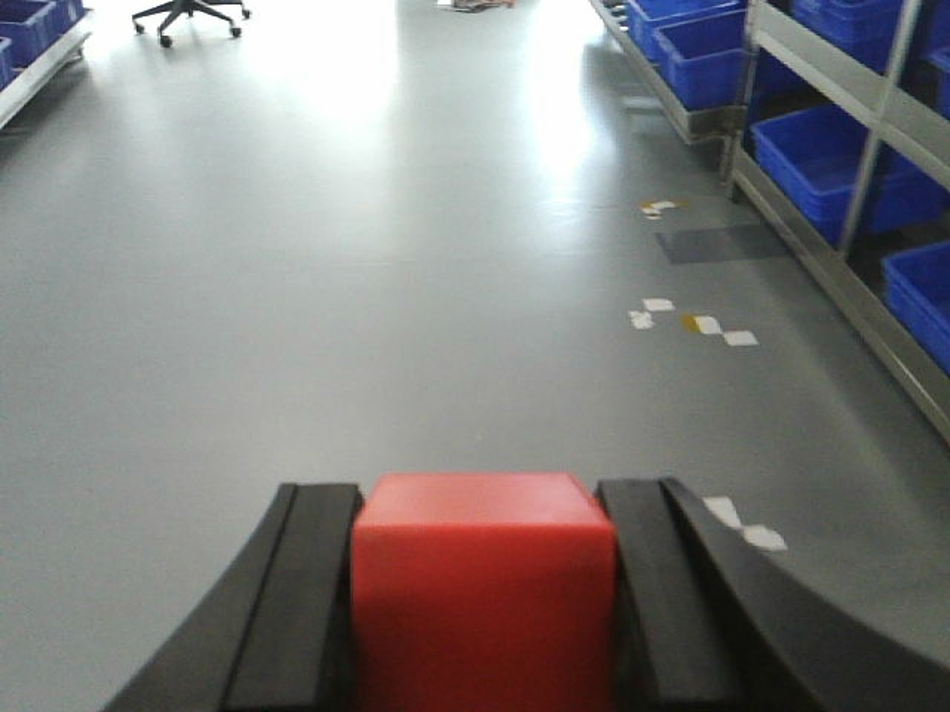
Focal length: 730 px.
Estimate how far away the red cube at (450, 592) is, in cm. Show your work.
Physical span ≈ 3.4 cm
Edges: (352, 592), (613, 592)
Apparent span = 613 − 352 = 261 px
Distance = focal length × physical span ÷ apparent span = 730 × 3.4 ÷ 261 = 9.5 cm
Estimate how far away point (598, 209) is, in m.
2.25
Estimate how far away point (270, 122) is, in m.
2.92
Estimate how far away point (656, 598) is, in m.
0.09
